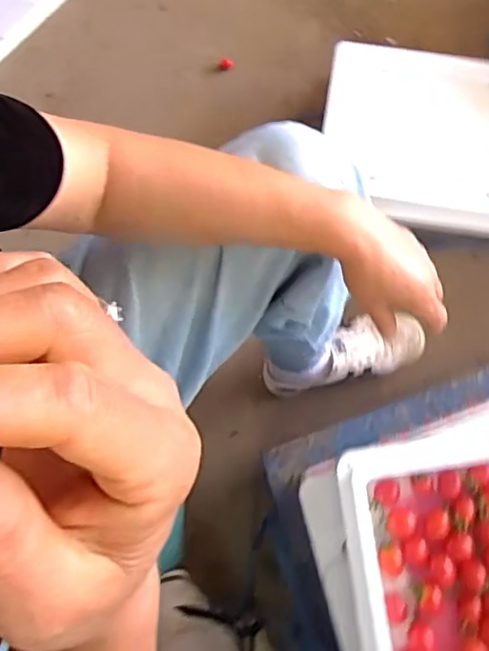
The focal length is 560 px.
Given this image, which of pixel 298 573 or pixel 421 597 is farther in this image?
pixel 298 573

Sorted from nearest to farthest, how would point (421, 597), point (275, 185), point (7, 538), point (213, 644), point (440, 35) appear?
point (7, 538), point (275, 185), point (421, 597), point (213, 644), point (440, 35)

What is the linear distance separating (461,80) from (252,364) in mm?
565

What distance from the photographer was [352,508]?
0.564 meters

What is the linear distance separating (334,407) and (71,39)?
2.720 feet

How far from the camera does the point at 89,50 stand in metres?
1.024

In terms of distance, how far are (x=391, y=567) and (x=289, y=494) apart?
21.1 cm

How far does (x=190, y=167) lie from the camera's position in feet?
1.372

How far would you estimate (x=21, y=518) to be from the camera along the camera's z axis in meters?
0.151

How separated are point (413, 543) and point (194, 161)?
40.9cm

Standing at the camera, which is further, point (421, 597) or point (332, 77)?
point (332, 77)

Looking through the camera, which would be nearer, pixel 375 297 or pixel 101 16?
pixel 375 297

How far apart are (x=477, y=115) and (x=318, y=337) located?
0.474m

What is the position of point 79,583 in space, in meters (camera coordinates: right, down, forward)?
(-0.041, 0.063, 0.170)

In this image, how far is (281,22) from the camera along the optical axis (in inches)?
38.31

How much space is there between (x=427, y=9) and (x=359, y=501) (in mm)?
878

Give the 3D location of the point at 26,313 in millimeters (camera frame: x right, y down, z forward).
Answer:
(-52, -5, 147)

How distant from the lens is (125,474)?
0.526 ft

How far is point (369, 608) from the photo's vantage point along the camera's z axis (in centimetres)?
56.3

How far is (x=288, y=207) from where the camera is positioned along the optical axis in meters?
0.427

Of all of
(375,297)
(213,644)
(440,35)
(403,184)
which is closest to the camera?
(375,297)

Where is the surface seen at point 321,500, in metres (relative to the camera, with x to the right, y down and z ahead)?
(0.082, 0.168, 0.614)

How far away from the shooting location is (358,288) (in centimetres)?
47.0
